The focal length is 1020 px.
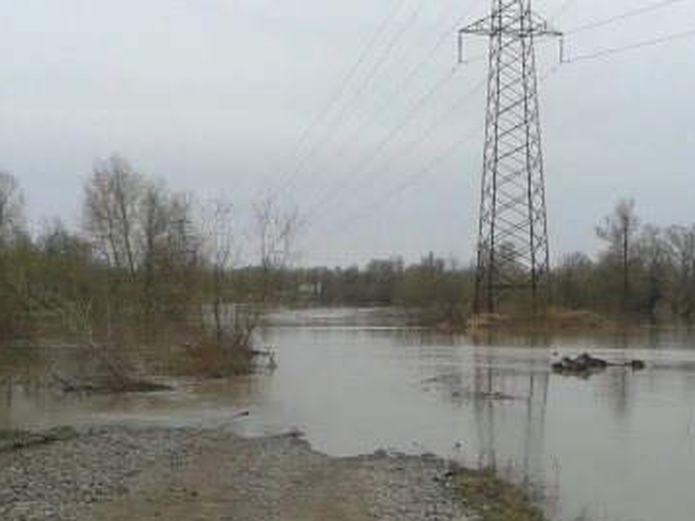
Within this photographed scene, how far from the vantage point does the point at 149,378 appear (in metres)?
34.5

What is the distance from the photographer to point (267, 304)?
39.5m

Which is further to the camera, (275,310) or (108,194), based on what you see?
(108,194)

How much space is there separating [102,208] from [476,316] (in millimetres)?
27240

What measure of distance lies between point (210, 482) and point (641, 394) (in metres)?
20.6

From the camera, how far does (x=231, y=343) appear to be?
3896cm

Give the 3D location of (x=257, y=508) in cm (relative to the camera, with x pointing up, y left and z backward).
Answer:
(-294, 107, -1195)

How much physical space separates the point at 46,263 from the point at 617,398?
97.2 feet

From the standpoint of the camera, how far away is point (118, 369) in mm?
33654

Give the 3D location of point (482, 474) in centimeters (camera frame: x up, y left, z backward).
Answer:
(-345, -217, -1639)

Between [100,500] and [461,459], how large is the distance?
8886mm

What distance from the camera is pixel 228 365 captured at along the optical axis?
38284mm

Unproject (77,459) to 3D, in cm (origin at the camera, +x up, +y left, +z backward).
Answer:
(-307, 417, -1548)

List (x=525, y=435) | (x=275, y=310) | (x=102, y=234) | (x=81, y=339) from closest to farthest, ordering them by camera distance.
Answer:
(x=525, y=435)
(x=81, y=339)
(x=275, y=310)
(x=102, y=234)

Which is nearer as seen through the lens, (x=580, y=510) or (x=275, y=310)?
(x=580, y=510)

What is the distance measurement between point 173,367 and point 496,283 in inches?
1419

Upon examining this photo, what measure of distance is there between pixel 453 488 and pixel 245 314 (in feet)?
82.6

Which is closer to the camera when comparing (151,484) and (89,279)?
(151,484)

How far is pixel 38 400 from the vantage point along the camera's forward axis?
2992 cm

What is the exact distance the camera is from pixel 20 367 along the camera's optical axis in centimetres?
3774

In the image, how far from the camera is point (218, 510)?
1159 cm

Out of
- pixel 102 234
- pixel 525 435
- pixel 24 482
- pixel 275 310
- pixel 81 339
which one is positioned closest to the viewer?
pixel 24 482

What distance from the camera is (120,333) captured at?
3519cm
